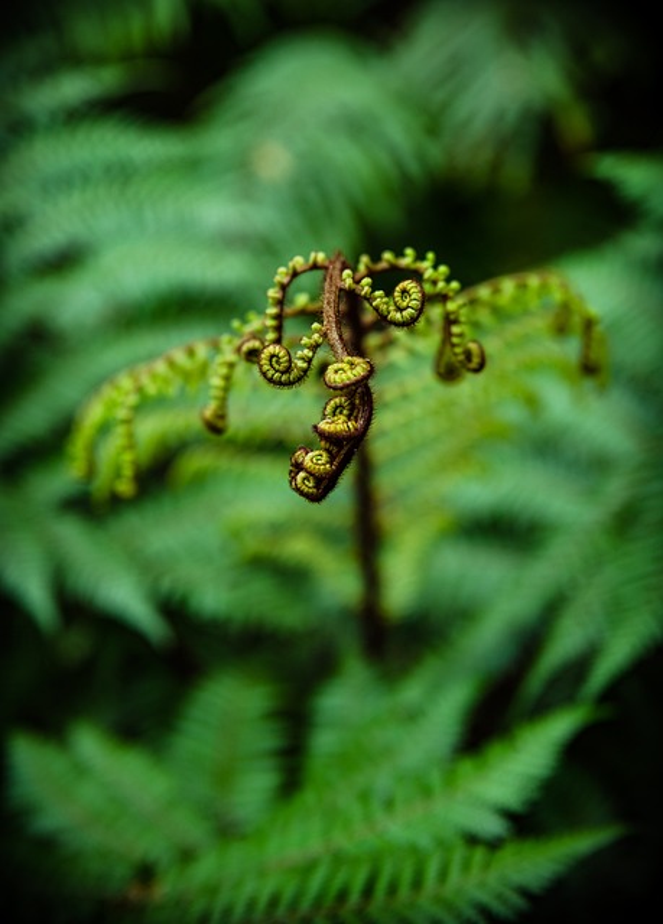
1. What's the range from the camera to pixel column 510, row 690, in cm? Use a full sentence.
Looking through the camera, pixel column 510, row 690 is about 59.2 cm away.
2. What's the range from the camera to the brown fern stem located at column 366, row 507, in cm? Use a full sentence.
Looking through the camera, the brown fern stem located at column 366, row 507 is about 50.1 cm away.
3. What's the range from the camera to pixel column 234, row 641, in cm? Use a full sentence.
Looking through the camera, pixel column 234, row 641 is about 64.8 cm away.
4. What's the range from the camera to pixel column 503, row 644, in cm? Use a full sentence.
Looking through the camera, pixel column 503, row 644 is about 57.5 cm away.
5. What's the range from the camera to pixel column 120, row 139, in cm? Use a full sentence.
Looking through the camera, pixel column 120, row 139 is about 68.7 cm away.
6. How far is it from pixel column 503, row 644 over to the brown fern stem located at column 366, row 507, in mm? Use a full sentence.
The brown fern stem located at column 366, row 507 lies at a distance from pixel column 503, row 644 of about 118 mm.
